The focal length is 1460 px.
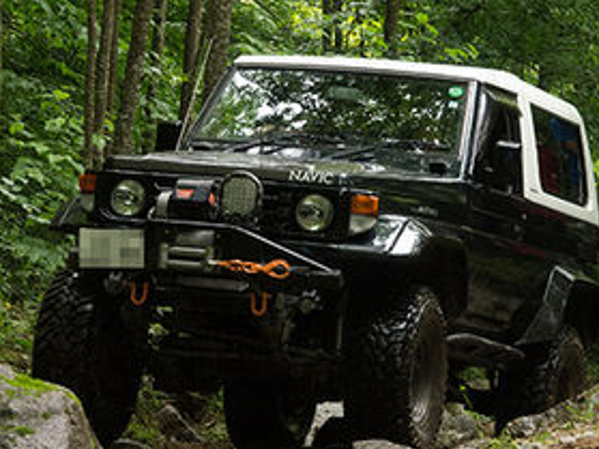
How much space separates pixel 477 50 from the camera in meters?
18.8

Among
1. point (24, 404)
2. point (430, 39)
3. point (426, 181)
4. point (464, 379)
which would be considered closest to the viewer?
point (24, 404)

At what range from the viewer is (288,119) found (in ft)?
27.5

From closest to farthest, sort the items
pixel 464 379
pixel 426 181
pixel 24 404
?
pixel 24 404
pixel 426 181
pixel 464 379

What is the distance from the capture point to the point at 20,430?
6.28 m

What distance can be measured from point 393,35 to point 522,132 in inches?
385

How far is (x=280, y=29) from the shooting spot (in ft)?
59.9

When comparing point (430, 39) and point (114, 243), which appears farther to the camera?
point (430, 39)

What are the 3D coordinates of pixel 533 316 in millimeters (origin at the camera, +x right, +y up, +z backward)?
(1444, -567, -9099)

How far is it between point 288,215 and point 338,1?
15559 mm

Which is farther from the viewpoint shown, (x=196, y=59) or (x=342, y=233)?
(x=196, y=59)

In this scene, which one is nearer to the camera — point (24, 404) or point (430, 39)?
point (24, 404)

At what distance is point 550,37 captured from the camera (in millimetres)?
18822

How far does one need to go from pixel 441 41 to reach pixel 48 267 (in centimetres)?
847

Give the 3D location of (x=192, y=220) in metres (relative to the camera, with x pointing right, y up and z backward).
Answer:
(-0.51, 0.02, -7.01)

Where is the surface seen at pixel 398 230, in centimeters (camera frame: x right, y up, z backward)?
(48, -3, -714)

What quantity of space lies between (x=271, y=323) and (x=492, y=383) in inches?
130

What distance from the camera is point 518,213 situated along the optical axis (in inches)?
339

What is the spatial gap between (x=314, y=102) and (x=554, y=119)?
202 cm

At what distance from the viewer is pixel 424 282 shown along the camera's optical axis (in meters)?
7.54

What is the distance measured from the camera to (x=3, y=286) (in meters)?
11.4

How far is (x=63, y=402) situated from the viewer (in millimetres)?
6520

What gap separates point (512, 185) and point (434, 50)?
10192 millimetres
